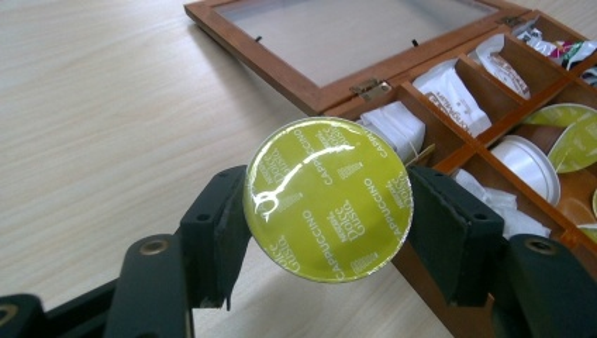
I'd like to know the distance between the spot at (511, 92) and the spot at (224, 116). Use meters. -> 0.205 m
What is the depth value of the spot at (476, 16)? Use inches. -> 11.6 in
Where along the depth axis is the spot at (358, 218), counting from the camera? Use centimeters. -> 8.5 cm
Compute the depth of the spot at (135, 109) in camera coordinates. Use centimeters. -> 22.5 cm
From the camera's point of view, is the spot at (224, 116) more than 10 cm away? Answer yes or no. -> yes
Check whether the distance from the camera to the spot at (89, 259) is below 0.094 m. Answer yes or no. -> no
